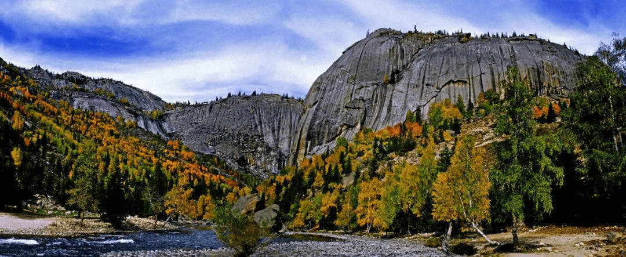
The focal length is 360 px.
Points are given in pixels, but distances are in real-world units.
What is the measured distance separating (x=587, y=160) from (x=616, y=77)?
7290 mm

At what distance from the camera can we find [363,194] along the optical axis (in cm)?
6203

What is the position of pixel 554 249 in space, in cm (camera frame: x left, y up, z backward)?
(-1482, -744, -2222)

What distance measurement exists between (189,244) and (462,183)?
96.5ft

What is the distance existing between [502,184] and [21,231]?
47.9 m

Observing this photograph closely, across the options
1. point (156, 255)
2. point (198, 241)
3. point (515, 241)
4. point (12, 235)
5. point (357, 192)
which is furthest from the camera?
point (357, 192)

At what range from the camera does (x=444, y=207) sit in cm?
2889

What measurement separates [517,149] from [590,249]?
21.9 ft

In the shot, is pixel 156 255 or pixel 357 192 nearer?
pixel 156 255

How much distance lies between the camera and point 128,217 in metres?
79.1

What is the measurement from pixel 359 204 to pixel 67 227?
43.3 metres

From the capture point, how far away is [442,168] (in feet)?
163

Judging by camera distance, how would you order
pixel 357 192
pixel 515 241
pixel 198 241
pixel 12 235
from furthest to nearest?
pixel 357 192
pixel 198 241
pixel 12 235
pixel 515 241

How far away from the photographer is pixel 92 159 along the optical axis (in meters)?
54.7

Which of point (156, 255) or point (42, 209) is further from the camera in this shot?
point (42, 209)

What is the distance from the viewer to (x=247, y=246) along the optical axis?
23.3m

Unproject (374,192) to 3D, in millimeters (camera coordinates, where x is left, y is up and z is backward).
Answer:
(-10402, -10841, -61000)

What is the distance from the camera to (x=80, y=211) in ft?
200

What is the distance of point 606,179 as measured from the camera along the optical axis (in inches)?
982

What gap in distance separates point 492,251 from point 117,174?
5613 cm

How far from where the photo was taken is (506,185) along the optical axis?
24.0 metres

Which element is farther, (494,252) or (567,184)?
(567,184)

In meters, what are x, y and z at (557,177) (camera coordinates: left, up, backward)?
(-15.92, -3.20, -23.53)
